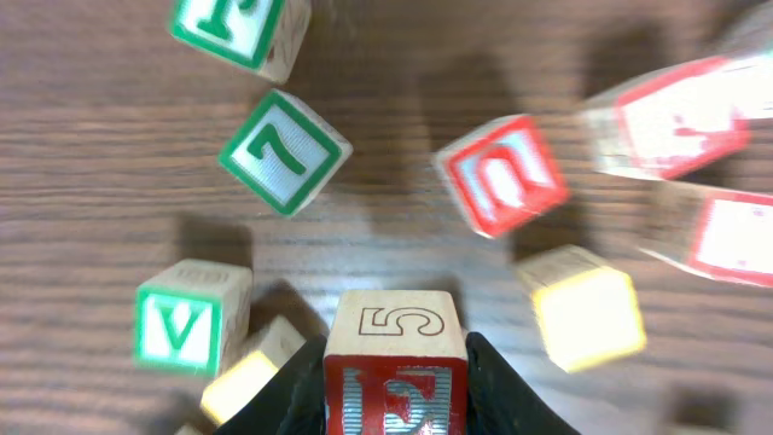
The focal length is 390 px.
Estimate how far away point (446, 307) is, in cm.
10.0
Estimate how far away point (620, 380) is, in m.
0.172
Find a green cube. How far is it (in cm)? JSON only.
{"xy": [285, 152], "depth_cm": 12.3}
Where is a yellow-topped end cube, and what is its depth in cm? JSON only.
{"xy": [278, 342], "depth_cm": 15.1}
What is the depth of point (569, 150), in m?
0.152
